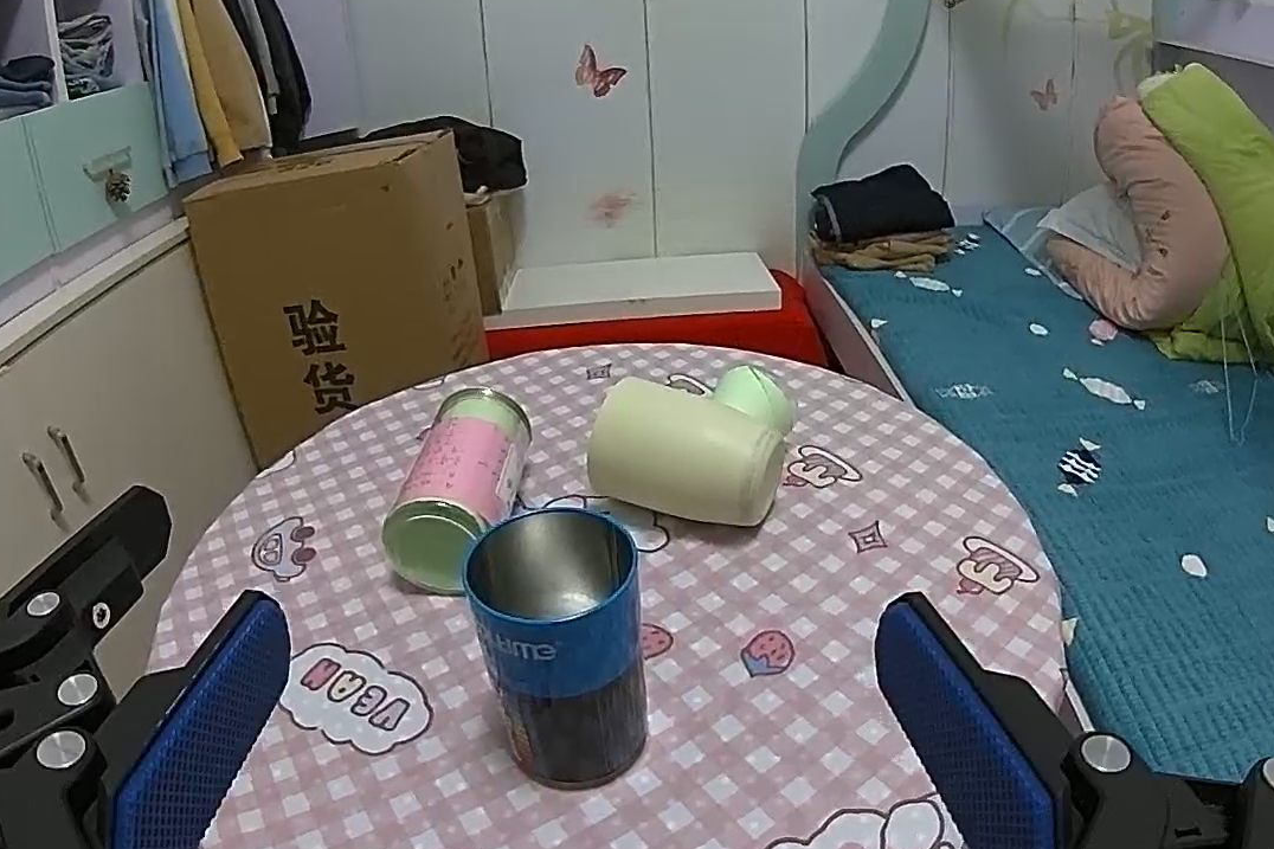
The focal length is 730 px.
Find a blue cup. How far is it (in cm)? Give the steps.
Position in the image: (564, 649)
Edges: (483, 653), (638, 643)
Apparent span = √((638 − 483)² + (653 − 643)²) = 155 px
True span ≈ 5.7 cm
Depth = focal length × true span / apparent span = 730 × 5.7 / 155 = 26.8 cm
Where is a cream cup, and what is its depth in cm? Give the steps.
Position in the image: (688, 456)
Edges: (592, 427), (778, 485)
Apparent span = √((778 − 592)² + (485 − 427)²) = 195 px
True span ≈ 11.4 cm
Depth = focal length × true span / apparent span = 730 × 11.4 / 195 = 42.7 cm
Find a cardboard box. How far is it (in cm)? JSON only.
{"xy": [339, 287], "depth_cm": 117.4}
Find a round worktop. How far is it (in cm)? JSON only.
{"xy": [874, 572], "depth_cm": 38.5}
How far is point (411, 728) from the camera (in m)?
0.33
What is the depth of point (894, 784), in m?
0.26
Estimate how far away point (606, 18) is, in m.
1.58
